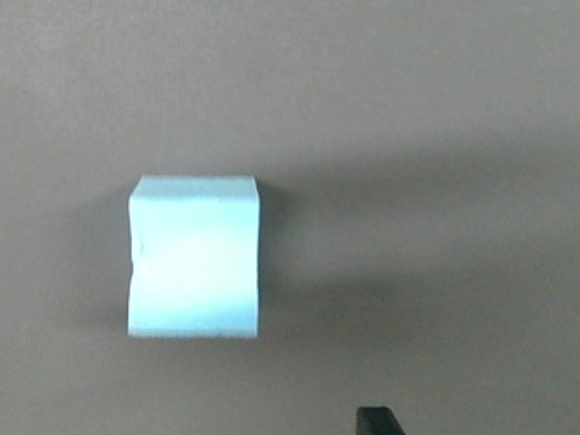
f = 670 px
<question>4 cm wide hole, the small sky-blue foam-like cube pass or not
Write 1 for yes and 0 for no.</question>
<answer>0</answer>
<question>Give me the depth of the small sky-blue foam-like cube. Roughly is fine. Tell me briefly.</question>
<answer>29 cm.</answer>
